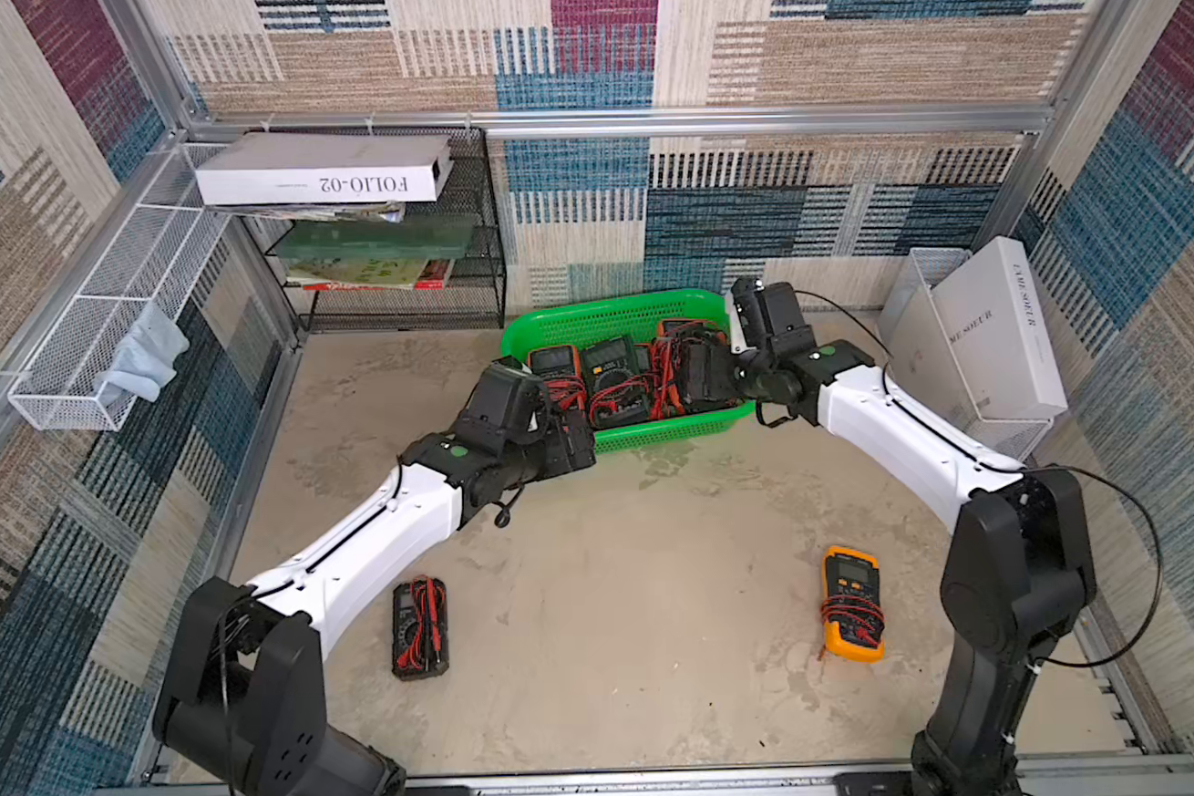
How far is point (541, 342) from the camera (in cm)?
112.2
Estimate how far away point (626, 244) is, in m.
1.156
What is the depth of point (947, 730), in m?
0.640
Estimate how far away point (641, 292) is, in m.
1.230
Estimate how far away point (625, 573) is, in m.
0.941
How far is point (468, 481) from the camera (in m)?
0.600
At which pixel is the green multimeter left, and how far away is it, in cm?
(617, 398), 99.9 cm
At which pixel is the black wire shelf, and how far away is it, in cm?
(438, 263), 106.6 cm
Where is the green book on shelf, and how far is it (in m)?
(348, 237), 1.010 m
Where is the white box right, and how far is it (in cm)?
(993, 307), 95.5 cm
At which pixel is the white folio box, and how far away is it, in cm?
(332, 168), 82.2 cm
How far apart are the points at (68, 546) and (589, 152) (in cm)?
81.2
